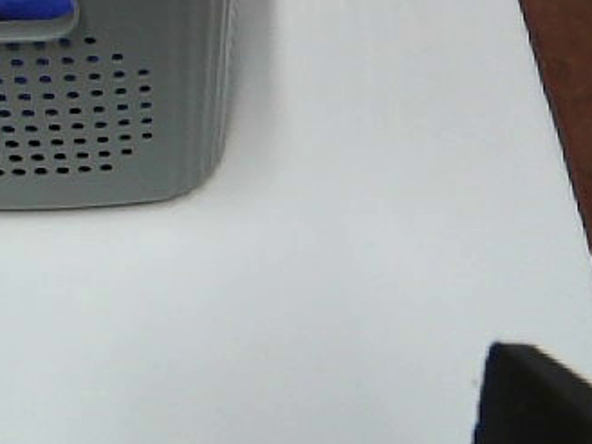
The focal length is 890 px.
<question>Which is closest to the camera between the spot at column 504, row 31 and the spot at column 111, row 282?
[A] the spot at column 504, row 31
[B] the spot at column 111, row 282</question>
<answer>[B]</answer>
<question>depth of the spot at column 224, row 383
[A] 84.5 cm
[B] 123.5 cm
[C] 57.8 cm
[D] 39.6 cm</question>
<answer>[D]</answer>
<question>Which is closest to the camera between the spot at column 4, row 284 and the spot at column 499, row 47?
[A] the spot at column 4, row 284
[B] the spot at column 499, row 47</question>
<answer>[A]</answer>
<question>How far does the camera sit from the spot at column 535, row 311?
[A] 74.5 cm
[B] 43.4 cm
[C] 127.8 cm</question>
<answer>[B]</answer>
<question>For this image, determine the depth of the spot at column 544, row 244.
[A] 45.9 cm
[B] 4.5 cm
[C] 9.8 cm
[D] 21.2 cm</question>
<answer>[A]</answer>
